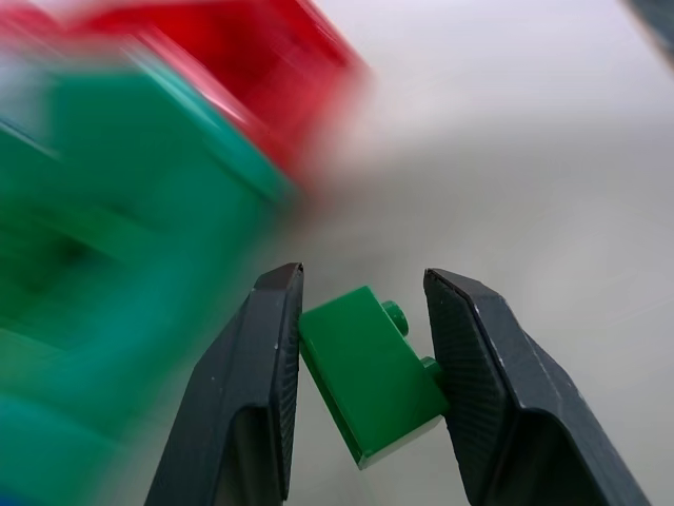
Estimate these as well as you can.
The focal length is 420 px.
Set the gripper width for the small green brick: how wide is it? Reply in plain English. Answer: Roughly 2.2 centimetres.
Work out how far the small green brick is from the camera's viewpoint. Reply in plain English. Answer: Looks like 8.6 centimetres.
The small green brick — real length? Reply in plain English. Answer: Somewhere around 3.4 centimetres.
